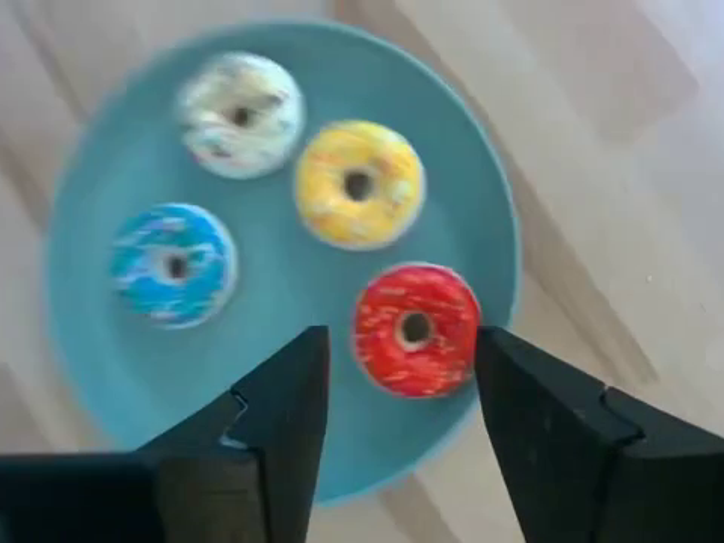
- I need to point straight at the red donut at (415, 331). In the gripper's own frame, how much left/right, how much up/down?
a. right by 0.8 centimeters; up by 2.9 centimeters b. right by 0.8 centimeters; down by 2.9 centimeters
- b
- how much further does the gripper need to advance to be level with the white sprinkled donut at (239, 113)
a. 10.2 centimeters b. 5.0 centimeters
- a
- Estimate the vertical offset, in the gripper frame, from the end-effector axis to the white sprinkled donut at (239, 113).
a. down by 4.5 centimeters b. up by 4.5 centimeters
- b
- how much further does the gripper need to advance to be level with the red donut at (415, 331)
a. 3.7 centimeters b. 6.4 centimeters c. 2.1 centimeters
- b
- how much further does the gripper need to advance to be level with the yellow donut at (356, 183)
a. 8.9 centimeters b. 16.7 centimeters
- a
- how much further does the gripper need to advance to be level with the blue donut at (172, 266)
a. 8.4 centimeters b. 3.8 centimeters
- a
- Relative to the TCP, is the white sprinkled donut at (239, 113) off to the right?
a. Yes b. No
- b
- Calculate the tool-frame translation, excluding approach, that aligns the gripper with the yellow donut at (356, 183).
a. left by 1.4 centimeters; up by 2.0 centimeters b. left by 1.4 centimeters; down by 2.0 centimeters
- a
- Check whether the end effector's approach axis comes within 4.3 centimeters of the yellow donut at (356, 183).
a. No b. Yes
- b
